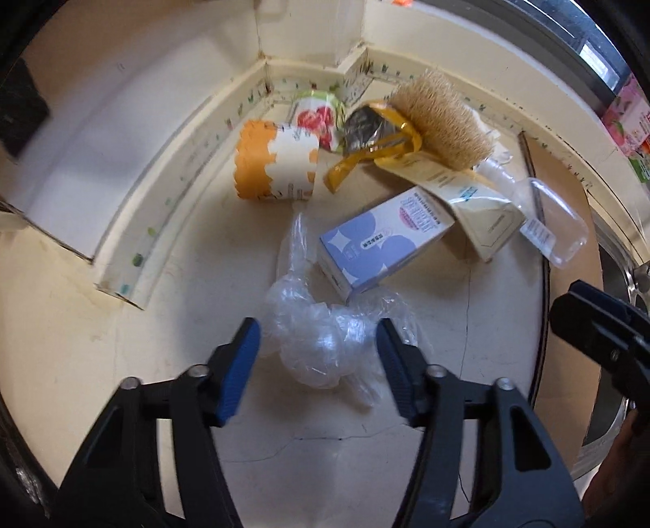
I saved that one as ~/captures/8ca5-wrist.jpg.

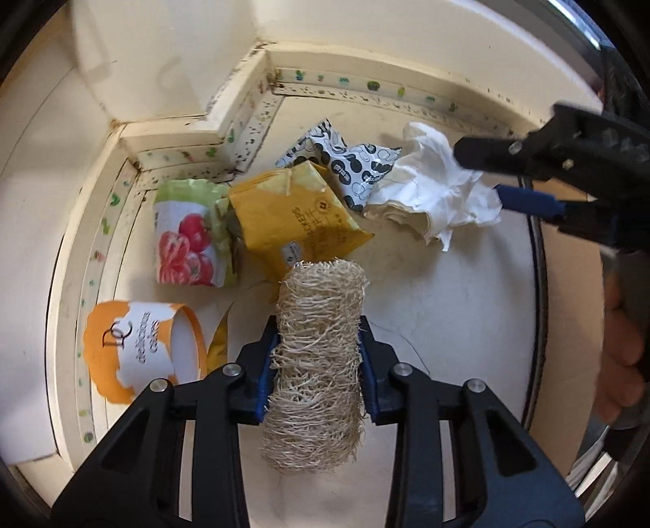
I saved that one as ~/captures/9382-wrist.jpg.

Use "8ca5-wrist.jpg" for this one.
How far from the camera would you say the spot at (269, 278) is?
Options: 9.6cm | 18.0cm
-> 18.0cm
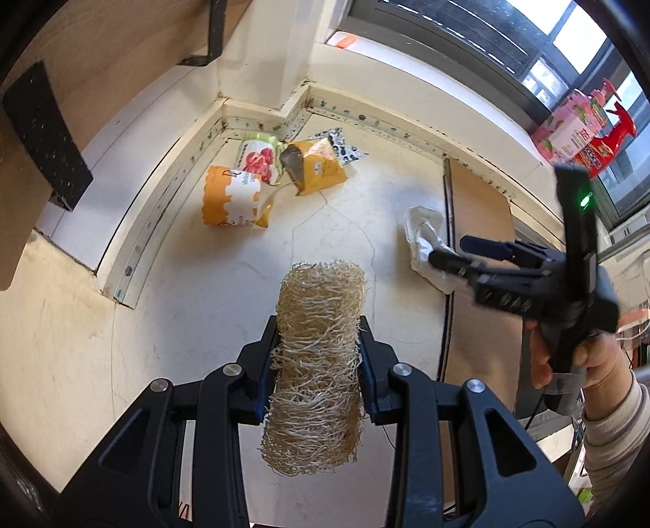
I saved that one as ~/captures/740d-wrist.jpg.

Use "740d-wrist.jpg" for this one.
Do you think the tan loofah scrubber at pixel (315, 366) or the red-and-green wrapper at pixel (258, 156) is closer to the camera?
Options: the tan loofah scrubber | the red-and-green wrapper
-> the tan loofah scrubber
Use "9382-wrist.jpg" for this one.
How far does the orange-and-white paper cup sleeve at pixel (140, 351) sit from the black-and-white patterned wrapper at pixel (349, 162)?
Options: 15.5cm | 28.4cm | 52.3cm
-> 15.5cm
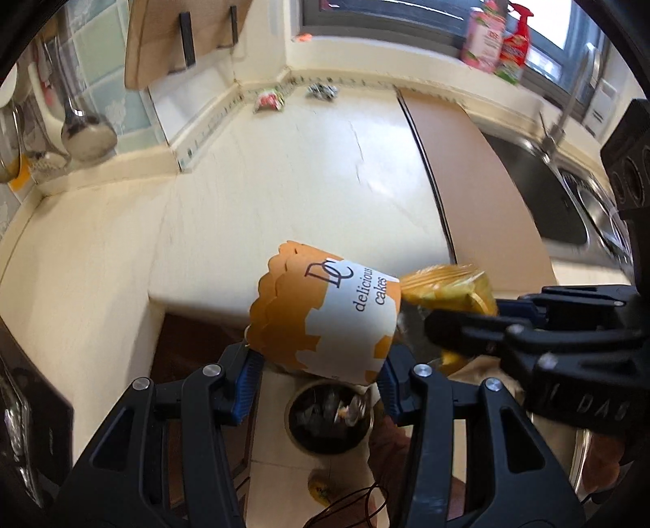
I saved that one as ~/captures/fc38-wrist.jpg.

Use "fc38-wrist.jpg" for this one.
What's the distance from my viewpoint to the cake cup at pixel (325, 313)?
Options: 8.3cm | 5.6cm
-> 8.3cm
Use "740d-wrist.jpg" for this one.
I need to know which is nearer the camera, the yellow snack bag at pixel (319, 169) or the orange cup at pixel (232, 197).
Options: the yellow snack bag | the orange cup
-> the orange cup
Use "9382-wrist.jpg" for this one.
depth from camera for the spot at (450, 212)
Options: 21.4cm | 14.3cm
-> 14.3cm
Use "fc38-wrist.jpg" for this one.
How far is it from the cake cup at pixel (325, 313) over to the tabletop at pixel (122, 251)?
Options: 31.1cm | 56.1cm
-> 31.1cm
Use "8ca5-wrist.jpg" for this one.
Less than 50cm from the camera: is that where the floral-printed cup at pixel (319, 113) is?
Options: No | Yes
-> Yes
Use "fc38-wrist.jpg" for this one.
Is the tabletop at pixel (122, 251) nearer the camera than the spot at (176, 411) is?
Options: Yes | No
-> No
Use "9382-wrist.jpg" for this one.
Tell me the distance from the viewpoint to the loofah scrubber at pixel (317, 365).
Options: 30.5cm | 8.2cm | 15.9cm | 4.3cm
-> 8.2cm
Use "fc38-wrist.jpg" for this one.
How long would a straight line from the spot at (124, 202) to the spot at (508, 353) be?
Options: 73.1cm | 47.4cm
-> 47.4cm
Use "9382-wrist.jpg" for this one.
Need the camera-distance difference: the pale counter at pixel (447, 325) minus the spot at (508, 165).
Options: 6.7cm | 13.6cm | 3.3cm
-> 6.7cm
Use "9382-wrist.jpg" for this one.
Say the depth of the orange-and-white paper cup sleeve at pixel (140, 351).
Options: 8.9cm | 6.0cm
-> 8.9cm
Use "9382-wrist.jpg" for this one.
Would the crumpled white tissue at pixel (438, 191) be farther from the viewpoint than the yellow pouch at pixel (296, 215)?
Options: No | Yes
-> Yes
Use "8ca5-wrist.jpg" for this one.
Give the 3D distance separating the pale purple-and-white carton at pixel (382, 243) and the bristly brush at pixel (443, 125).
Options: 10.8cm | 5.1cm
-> 10.8cm
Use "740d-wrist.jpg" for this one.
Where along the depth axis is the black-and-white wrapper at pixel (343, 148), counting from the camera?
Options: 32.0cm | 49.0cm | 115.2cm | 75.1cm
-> 32.0cm
